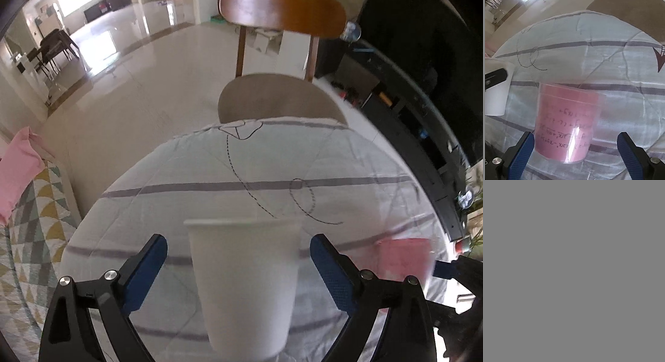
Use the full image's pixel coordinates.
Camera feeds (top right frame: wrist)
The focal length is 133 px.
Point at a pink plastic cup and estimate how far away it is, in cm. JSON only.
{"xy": [566, 122], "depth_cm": 10.3}
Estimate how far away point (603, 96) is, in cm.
14.5
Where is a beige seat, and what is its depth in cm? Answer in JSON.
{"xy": [638, 14], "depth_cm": 44.8}
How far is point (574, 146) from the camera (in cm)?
10.7
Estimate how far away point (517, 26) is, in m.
1.609
